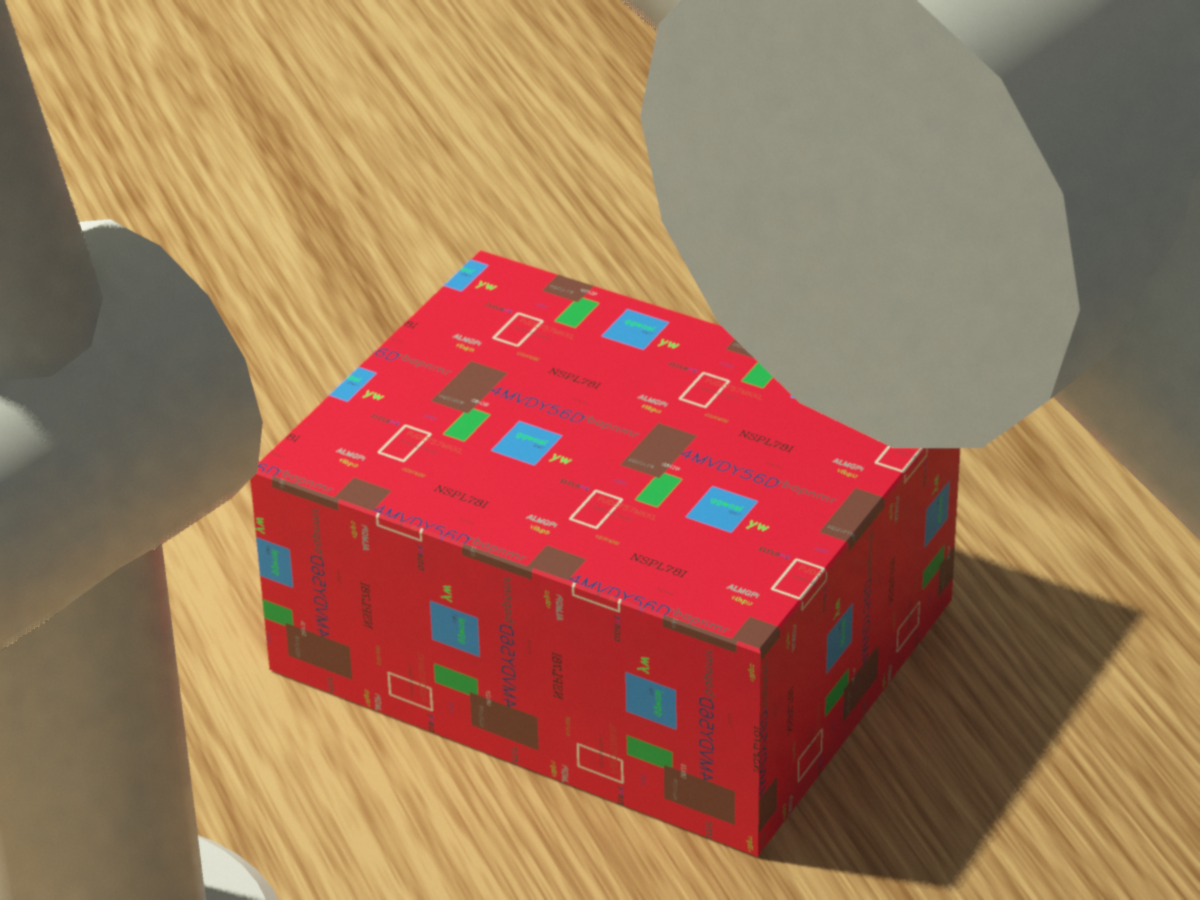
Work out whether the point at x=291, y=428 or the box located at x=601, y=550 is the more distant one.

the point at x=291, y=428

Work out whether the point at x=317, y=330 or the point at x=626, y=390 is the more distant one.

the point at x=317, y=330

Work out whether the point at x=698, y=166 or the point at x=636, y=322 is the more distant one.

the point at x=636, y=322

Work out whether the point at x=730, y=769 or the point at x=611, y=187 is the more distant one.

the point at x=611, y=187

If I drew a straight line from the point at x=611, y=187 to the point at x=291, y=428, how long would it be? [m]

0.170m

how far is it the point at x=317, y=330 to the box located at x=601, y=550
[m]

0.240m

how far the point at x=626, y=390 from the point at x=730, y=769
[m]

0.122m

